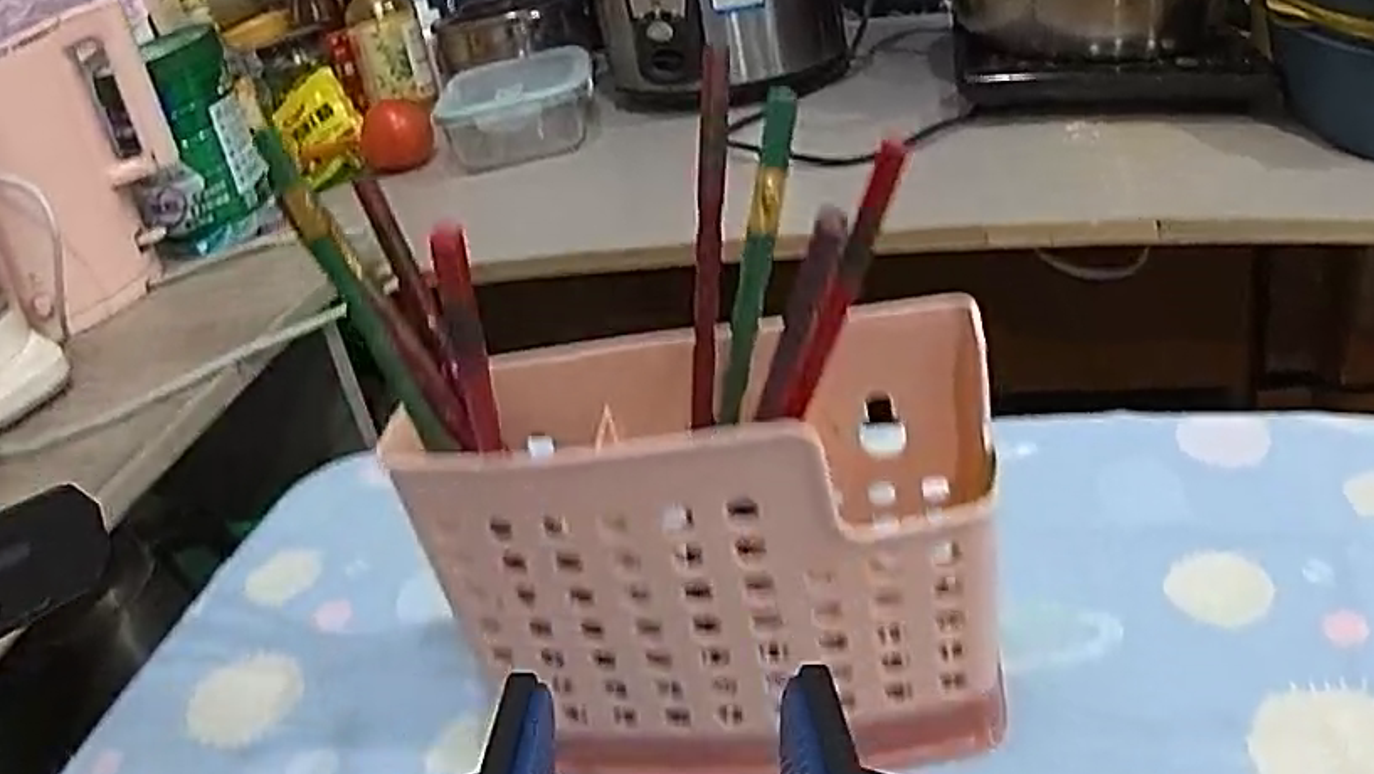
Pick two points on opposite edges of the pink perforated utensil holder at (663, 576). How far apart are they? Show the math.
Physical span ≈ 17.8 cm
Edge pixels: (446, 592), (995, 521)
Apparent span = sqrt((995 - 446)^2 + (592 - 521)^2) = 554 px
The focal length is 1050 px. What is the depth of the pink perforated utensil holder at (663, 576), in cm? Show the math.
Depth = focal length * physical span / apparent span = 1050 * 17.8 / 554 = 33.7 cm
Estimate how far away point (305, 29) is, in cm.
106.7
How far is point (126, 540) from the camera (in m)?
0.69
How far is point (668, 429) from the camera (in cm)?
35.8
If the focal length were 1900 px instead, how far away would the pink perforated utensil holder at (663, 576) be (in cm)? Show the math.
Depth = focal length * physical span / apparent span = 1900 * 17.8 / 554 = 61.0 cm
